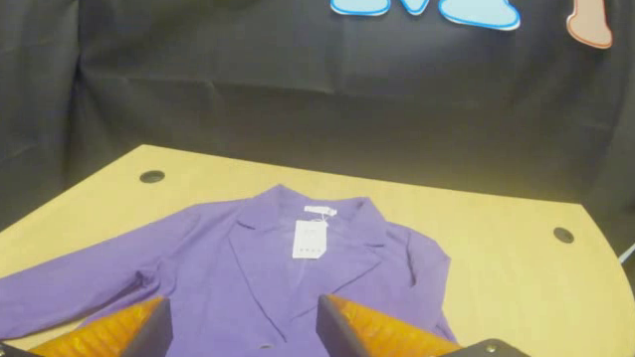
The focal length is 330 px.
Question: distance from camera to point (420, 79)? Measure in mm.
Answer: 552 mm

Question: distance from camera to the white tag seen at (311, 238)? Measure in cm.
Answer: 43.8 cm

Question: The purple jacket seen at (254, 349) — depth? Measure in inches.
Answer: 10.0 in

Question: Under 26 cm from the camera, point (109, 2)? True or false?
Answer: false

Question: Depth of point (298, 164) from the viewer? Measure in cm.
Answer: 68.9 cm

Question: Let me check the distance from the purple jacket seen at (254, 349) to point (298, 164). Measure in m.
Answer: 0.484 m

